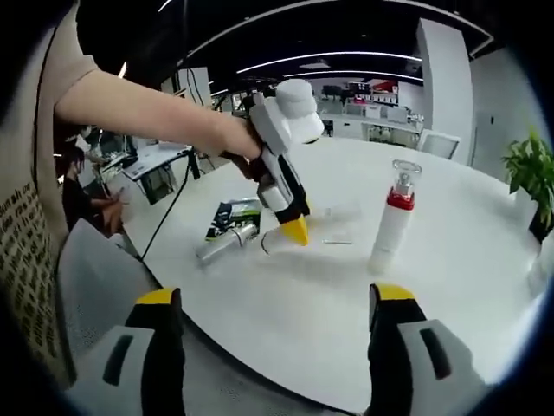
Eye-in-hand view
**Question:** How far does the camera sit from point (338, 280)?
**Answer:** About 9.8 in.

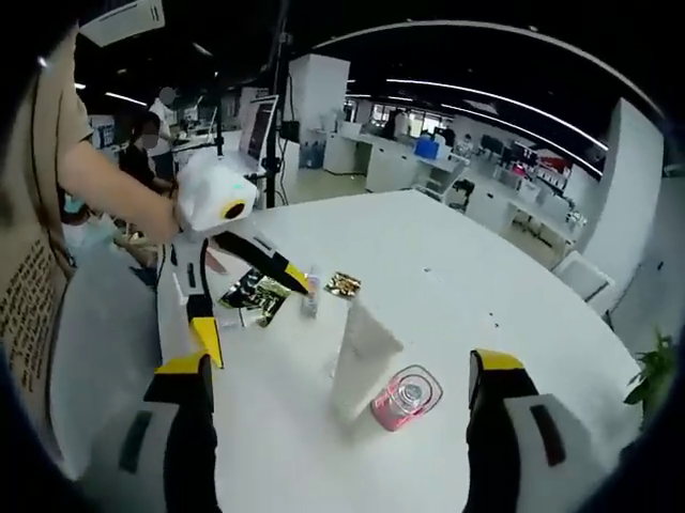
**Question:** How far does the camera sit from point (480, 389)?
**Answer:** About 2.6 in.

